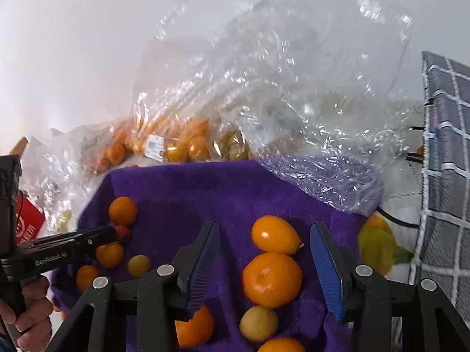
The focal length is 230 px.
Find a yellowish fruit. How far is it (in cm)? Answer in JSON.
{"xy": [258, 323], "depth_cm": 13.1}
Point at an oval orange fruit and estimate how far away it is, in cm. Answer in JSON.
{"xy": [275, 234], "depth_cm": 17.7}
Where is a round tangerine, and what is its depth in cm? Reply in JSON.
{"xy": [271, 279], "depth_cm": 14.2}
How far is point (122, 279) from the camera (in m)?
0.196
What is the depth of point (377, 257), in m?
0.169
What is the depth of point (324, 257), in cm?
8.7
